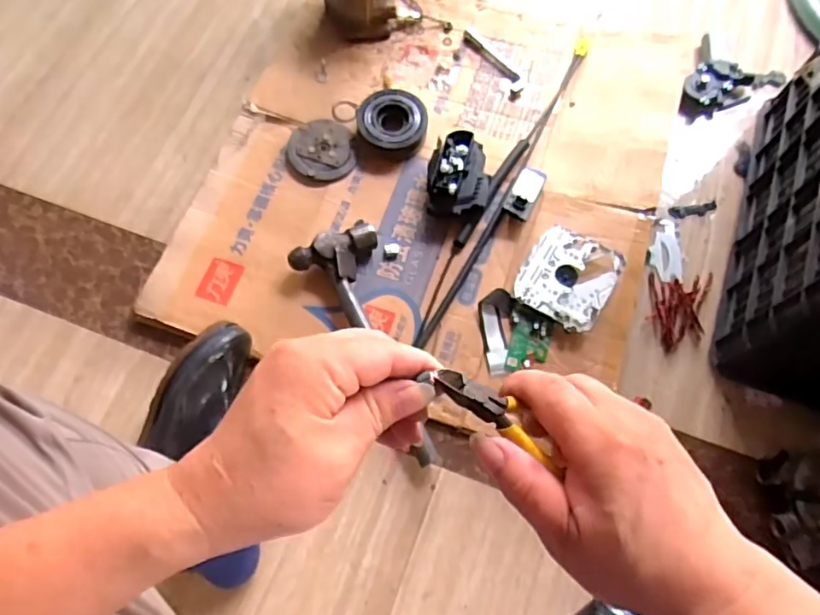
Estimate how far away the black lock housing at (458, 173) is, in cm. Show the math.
Edges: (458, 130), (458, 216)
Physical size ≈ 12.2 cm
Size in pixels = 216 - 130 = 86 px
Focal length ≈ 580 px
Depth = focal length · physical size / size in pixels = 580 · 12.2 / 86 = 82.3 cm
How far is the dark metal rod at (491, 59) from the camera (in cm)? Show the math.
Edges: (463, 34), (518, 80)
Physical size ≈ 11.6 cm
Size in pixels = √((518 - 463)² + (80 - 34)²) = 72 px
Depth = focal length · physical size / size in pixels = 580 · 11.6 / 72 = 93.4 cm
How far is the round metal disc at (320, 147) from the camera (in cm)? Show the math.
Edges: (284, 151), (354, 151)
Physical size ≈ 10.5 cm
Size in pixels = 354 - 284 = 70 px
Depth = focal length · physical size / size in pixels = 580 · 10.5 / 70 = 87.0 cm
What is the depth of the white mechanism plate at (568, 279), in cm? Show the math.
Edges: (594, 239), (547, 316)
Physical size ≈ 12.0 cm
Size in pixels = √((594 - 547)² + (316 - 239)²) = 90 px
Depth = focal length · physical size / size in pixels = 580 · 12.0 / 90 = 77.3 cm
